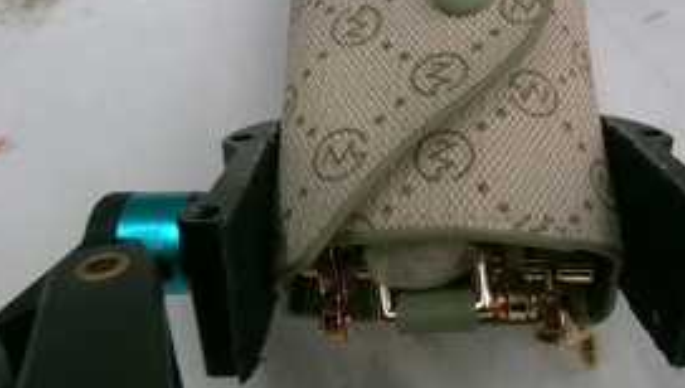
Q: distance camera point (419, 132)
A: 5.0 cm
B: 8.2 cm
A: B
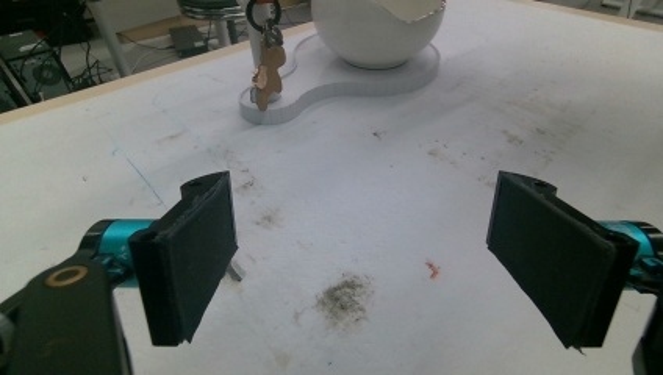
Q: distance camera the white stand @ (344, 83)
A: 34.0 cm
B: 62.0 cm
A: A
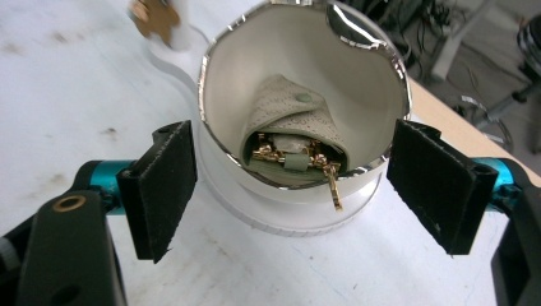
Q: distance camera the white bowl @ (300, 70)
A: 48.1 cm
B: 31.9 cm
C: 21.1 cm
D: 72.5 cm
A: C
